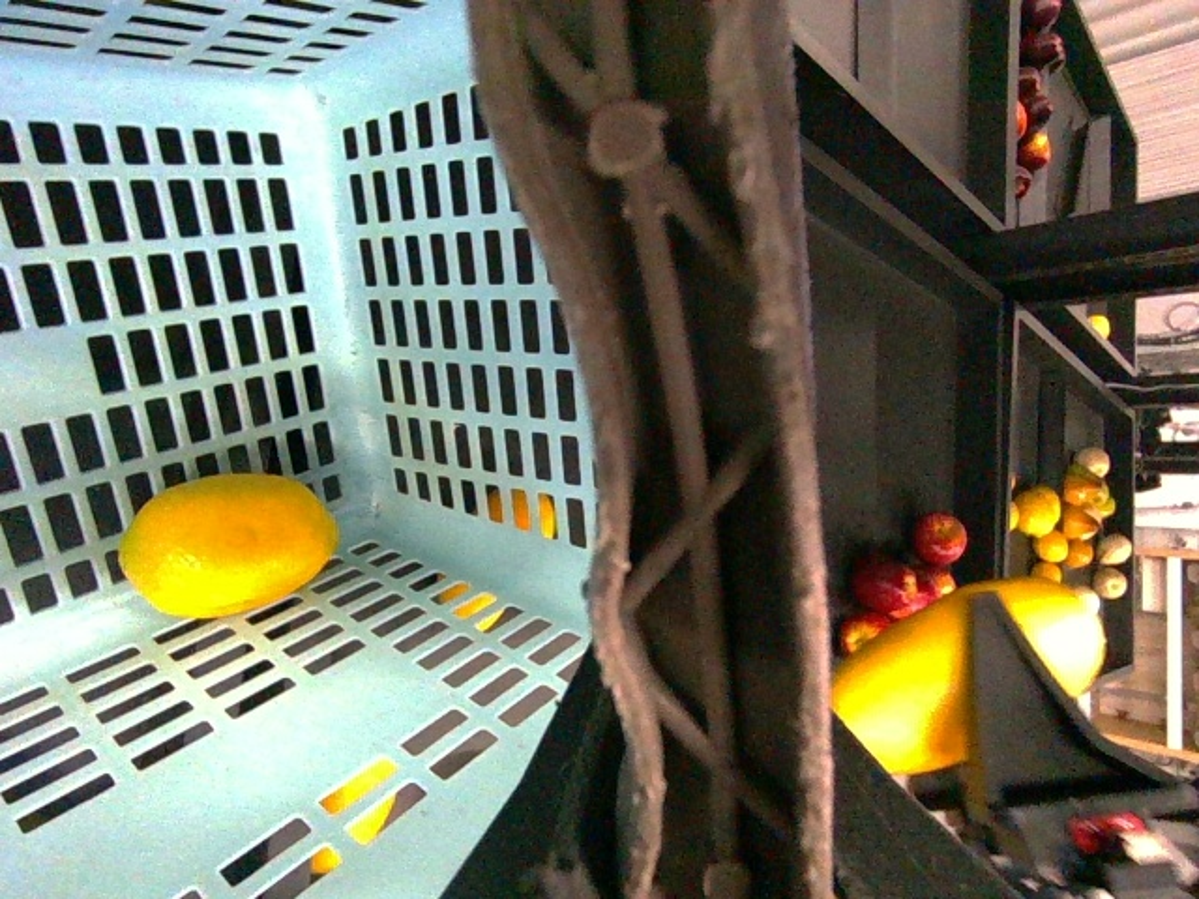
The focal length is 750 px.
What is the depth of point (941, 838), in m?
0.067
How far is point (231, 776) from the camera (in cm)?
23.5
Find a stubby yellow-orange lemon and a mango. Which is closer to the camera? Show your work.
Stubby yellow-orange lemon: at (231, 544), depth ~ 27.4 cm
Mango: at (937, 677), depth ~ 22.2 cm
Comparison: 22.2 < 27.4
Closer to the camera: mango
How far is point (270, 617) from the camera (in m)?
0.310
